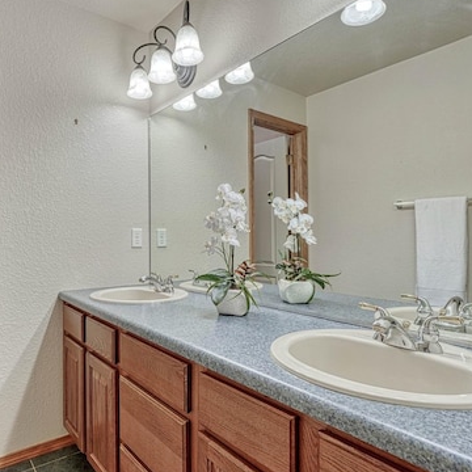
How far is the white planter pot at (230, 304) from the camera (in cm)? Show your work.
Opposite edges: (214, 305), (249, 305)
Real span: about 12.7 cm
Apparent span = 249 - 214 = 35 px
Focal length: about 360 px
Distance from the camera = focal length * real span / apparent span = 360 * 12.7 / 35 = 130.6 cm
